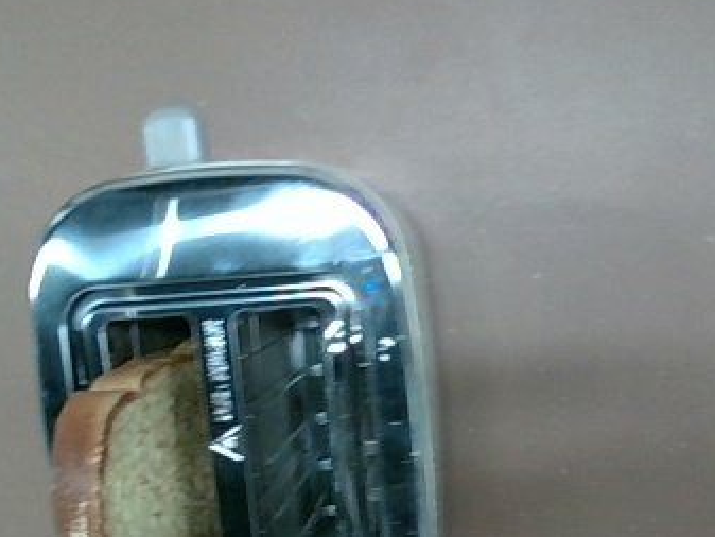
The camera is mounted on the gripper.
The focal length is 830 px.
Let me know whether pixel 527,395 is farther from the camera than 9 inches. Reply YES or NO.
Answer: YES.
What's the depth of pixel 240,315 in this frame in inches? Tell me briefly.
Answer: Somewhere near 12.7 inches.
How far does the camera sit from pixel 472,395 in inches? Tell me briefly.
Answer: Estimated at 19.6 inches.
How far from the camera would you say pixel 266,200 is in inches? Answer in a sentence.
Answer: The camera is 12.6 inches from pixel 266,200.
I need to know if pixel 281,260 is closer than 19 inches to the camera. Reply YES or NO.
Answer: YES.
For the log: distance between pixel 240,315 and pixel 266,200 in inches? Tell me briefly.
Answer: roughly 1.8 inches
